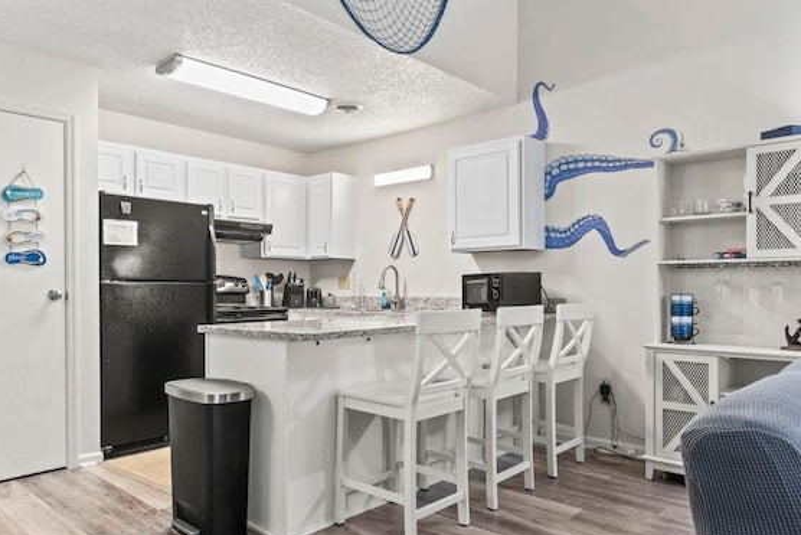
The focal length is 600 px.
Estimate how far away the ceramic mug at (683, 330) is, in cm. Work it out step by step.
Endpoints: (669, 329), (696, 329)
True span ≈ 15.6 cm
Span in pixels = 696 − 669 = 27 px
Distance from the camera = focal length × true span ÷ span in pixels = 600 × 15.6 ÷ 27 = 346.7 cm
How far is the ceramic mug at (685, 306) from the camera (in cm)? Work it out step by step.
Endpoints: (669, 304), (696, 304)
True span ≈ 15.8 cm
Span in pixels = 696 − 669 = 27 px
Distance from the camera = focal length × true span ÷ span in pixels = 600 × 15.8 ÷ 27 = 351.1 cm
